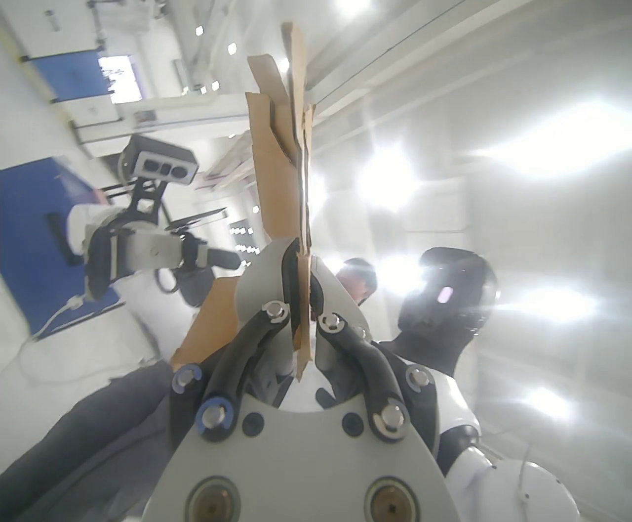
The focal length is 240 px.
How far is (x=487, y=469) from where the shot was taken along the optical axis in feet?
0.91

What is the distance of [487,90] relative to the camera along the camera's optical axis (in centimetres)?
362.1

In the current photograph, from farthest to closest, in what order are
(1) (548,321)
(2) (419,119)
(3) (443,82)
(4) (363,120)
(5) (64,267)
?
(4) (363,120) → (2) (419,119) → (3) (443,82) → (1) (548,321) → (5) (64,267)

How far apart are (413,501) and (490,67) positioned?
18.048 feet

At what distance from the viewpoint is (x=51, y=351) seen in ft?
5.27

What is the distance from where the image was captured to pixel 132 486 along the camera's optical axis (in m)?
0.50

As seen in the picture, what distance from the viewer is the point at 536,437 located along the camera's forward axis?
11.355 ft

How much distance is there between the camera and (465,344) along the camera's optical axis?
0.47 meters

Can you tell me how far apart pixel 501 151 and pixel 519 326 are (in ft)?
9.60

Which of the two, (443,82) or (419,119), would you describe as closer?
(443,82)

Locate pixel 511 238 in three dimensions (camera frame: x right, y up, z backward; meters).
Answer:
(3.360, 0.368, -3.741)

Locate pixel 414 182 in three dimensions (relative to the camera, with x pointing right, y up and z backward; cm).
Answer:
(221.6, 163.3, -486.0)

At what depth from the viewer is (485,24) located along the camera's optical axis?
3.31 meters

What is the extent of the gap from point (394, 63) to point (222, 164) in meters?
5.95

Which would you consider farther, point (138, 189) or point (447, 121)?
point (447, 121)

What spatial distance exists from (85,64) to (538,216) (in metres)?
7.53

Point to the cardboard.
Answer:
(280,163)

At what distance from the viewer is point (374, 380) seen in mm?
67
